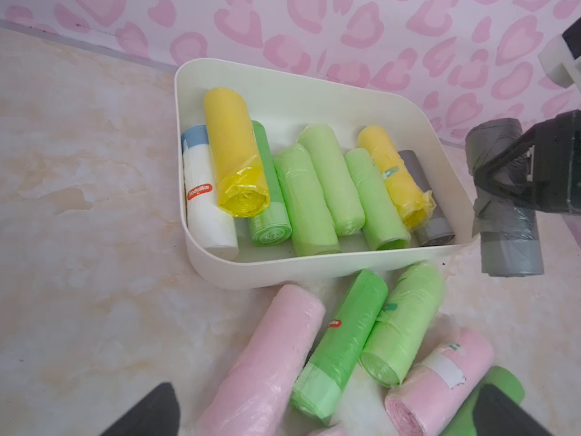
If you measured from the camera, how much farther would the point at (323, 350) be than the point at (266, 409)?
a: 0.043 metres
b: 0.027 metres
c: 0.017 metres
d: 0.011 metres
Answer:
a: 0.043 metres
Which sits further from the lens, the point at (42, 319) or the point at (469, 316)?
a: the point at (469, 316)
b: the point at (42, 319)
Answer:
a: the point at (469, 316)
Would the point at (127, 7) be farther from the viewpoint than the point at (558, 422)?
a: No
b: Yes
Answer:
b: Yes
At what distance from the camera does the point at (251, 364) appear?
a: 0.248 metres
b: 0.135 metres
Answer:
a: 0.248 metres
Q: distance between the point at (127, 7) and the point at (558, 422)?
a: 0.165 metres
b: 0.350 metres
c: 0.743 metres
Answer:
c: 0.743 metres
